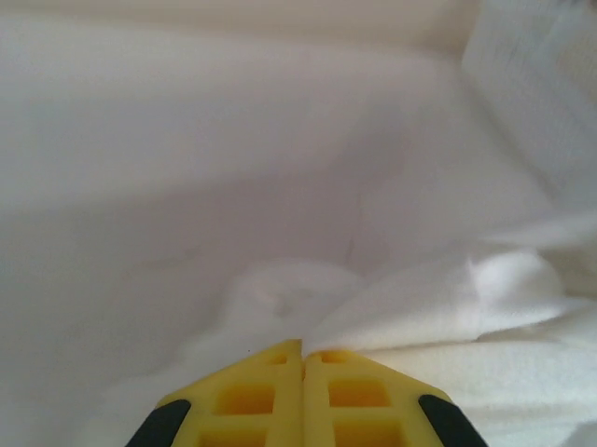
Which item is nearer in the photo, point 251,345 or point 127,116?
point 251,345

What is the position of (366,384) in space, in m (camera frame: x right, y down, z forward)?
(0.013, 0.031, 0.071)

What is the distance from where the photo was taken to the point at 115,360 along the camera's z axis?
23.3 centimetres

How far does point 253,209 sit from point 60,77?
0.706ft

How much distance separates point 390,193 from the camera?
1.284 ft

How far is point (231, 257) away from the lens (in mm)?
296

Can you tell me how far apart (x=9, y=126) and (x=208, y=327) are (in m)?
0.229

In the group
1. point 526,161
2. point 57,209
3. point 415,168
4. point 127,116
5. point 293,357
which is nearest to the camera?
point 293,357

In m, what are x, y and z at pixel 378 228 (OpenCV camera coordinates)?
(0.078, 0.006, 0.361)

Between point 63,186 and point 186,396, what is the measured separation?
0.277m

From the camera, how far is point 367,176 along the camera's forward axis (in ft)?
1.290

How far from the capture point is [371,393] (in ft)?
0.235

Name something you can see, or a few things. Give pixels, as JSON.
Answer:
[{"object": "t-shirt", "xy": [448, 307]}]

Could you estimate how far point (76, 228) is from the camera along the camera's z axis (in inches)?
10.55

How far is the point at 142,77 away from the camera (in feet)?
1.192

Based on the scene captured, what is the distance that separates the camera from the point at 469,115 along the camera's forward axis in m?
0.527

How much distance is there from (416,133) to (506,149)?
0.495 ft

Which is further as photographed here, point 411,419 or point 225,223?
point 225,223
